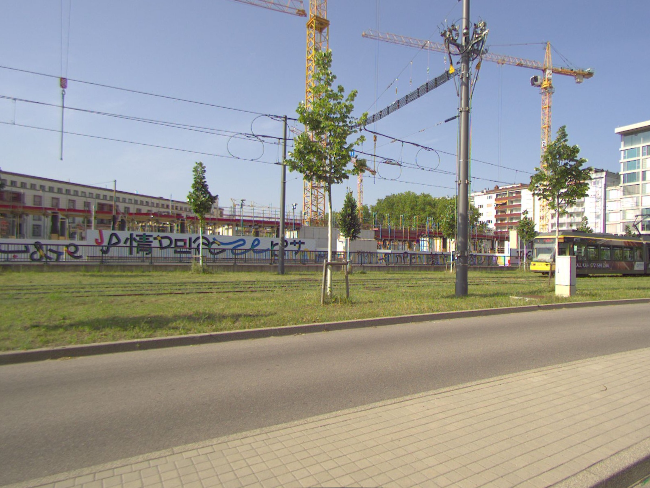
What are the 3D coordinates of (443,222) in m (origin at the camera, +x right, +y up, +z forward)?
(9.83, 1.70, 32.80)

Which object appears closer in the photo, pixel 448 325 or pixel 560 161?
pixel 448 325

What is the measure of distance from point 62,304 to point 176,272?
1244 centimetres

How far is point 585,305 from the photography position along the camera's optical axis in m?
10.7

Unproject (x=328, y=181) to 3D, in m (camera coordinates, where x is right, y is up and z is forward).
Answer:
(0.11, 1.55, 10.30)

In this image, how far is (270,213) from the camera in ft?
152

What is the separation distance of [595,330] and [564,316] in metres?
1.34

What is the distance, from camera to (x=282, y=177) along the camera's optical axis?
25774 millimetres

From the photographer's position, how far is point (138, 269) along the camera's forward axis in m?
23.0

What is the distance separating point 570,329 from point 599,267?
29.0 m

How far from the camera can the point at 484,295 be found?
1181cm

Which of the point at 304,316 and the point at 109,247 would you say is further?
the point at 109,247

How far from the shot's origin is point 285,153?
394 inches

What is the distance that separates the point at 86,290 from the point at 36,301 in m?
2.30

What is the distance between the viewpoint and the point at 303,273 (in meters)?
24.9

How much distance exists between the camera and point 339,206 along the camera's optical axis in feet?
91.5

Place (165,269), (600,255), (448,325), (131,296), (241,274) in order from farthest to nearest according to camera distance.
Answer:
(600,255) → (165,269) → (241,274) → (131,296) → (448,325)

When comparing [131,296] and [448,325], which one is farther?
[131,296]

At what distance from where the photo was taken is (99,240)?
107 feet

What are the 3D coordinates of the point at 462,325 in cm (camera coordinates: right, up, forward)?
(267, -152, 764)

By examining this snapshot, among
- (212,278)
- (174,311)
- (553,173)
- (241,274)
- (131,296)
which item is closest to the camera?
(174,311)

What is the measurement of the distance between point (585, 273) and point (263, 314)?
3095 cm

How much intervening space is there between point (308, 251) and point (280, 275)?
777 inches
